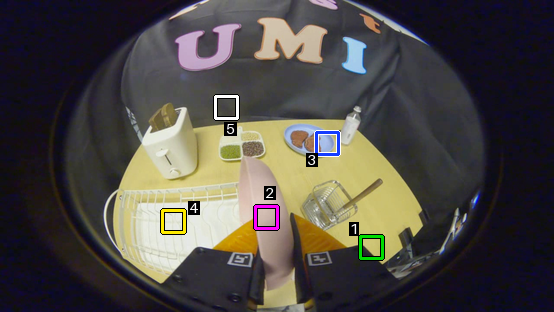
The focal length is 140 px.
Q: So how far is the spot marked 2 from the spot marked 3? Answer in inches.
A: It's about 21.0 in.
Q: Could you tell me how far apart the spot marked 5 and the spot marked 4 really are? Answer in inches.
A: Just about 25.3 in.
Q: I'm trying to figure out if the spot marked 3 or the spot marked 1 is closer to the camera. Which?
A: The spot marked 1 sits closer.
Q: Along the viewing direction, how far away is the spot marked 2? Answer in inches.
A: Somewhere near 3.6 in.
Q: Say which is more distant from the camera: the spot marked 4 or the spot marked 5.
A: The spot marked 5 lies farther out.
